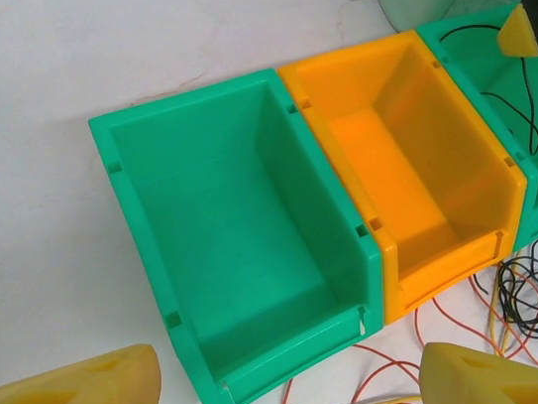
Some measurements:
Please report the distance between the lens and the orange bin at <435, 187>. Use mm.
323 mm

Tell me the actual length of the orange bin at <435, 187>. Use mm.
181 mm

